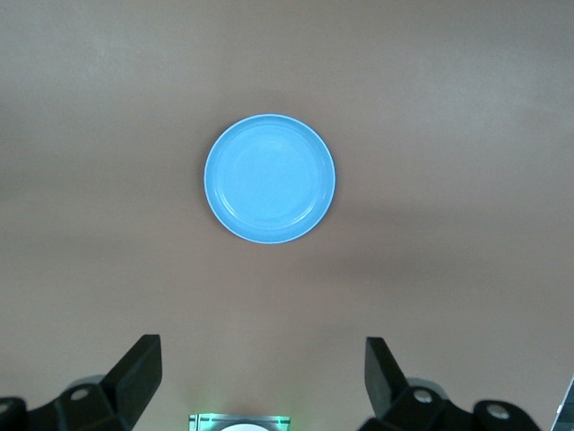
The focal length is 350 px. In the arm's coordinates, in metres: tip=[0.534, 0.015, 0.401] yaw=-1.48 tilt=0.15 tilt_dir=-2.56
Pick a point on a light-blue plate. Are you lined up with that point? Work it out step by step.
Light-blue plate: at (270, 168)
Going straight down, the gripper lands at: (261, 192)
Gap right in the picture ≈ 0.014 m
Gap up in the picture ≈ 0.038 m
Picture right, in the arm's axes = (cos(yaw), sin(yaw)) = (cos(-1.48), sin(-1.48)) = (0.091, -0.996)
Picture up, in the arm's axes = (-sin(yaw), cos(yaw)) = (0.996, 0.091)
Move = gap right * picture right + gap up * picture up = 0.014 * (0.091, -0.996) + 0.038 * (0.996, 0.091) = (0.039, -0.010) m
Target = tip + move = (0.534, 0.015) + (0.039, -0.010) = (0.573, 0.005) m
Length of the move = sqrt(0.039^2 + (-0.010)^2) = 0.040 m
Lined up (within 0.02 m)? 0.040 >= 0.02, so no
